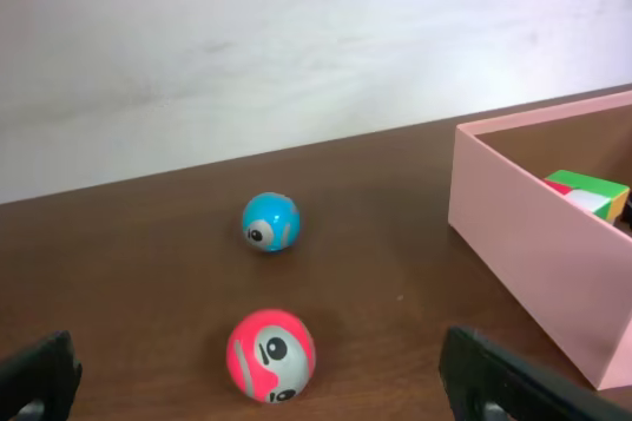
The red-and-grey ball @ (270, 357) is where the blue ball @ (270, 223) needs to go. Does it have to move closer to the camera or farther from the camera?
=> closer
For reaching the blue ball @ (270, 223), does the red-and-grey ball @ (270, 357) go up or down in the picture?
=> up
